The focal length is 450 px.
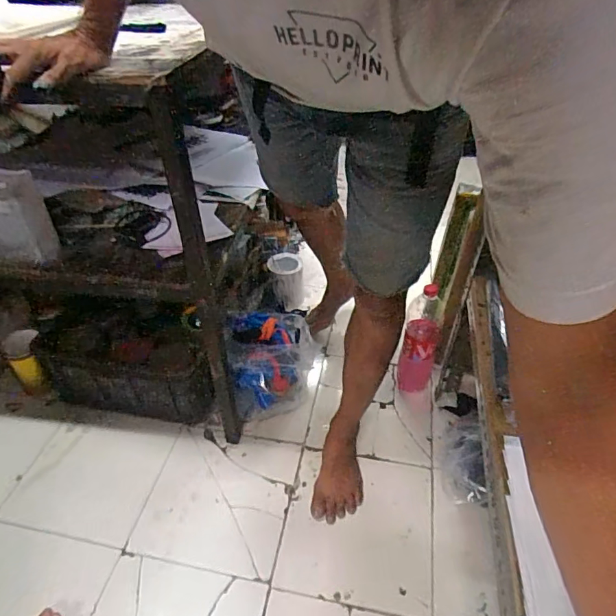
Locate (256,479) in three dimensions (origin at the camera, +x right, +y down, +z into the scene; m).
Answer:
(-0.112, 0.375, 0.987)

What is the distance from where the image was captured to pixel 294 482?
3.218 ft

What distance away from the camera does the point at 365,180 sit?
63.0cm

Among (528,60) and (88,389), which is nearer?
(528,60)

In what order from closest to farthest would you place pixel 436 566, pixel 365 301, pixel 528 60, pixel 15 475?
pixel 528 60
pixel 365 301
pixel 436 566
pixel 15 475

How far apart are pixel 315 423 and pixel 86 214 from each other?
26.79 inches

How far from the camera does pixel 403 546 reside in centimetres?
89.0

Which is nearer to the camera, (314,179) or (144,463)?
(314,179)

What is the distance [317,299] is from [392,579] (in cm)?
82.5

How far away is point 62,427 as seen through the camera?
3.614 ft

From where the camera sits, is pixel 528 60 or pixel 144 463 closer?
pixel 528 60

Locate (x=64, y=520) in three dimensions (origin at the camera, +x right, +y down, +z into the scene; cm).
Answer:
(-50.3, 43.9, 93.5)

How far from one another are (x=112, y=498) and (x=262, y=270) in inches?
27.42

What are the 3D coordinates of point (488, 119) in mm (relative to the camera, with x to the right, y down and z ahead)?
(79, -83, 198)

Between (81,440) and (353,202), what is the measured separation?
2.868 ft

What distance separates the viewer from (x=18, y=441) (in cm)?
108.3

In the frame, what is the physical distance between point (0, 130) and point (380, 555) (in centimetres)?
142.5

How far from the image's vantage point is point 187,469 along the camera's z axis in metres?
1.012

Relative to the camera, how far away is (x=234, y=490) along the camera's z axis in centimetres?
97.3

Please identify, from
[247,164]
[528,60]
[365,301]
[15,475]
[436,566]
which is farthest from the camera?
[247,164]

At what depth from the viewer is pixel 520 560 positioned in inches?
19.33

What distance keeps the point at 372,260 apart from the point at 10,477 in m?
0.949

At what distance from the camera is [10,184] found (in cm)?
73.9
